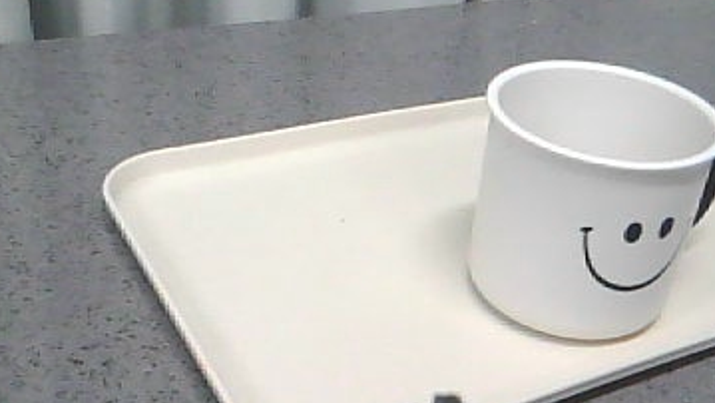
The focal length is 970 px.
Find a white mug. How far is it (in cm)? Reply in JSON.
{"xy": [604, 162], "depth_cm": 34.2}
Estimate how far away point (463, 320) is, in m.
0.40
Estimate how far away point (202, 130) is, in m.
0.52
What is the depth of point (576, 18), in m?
0.72
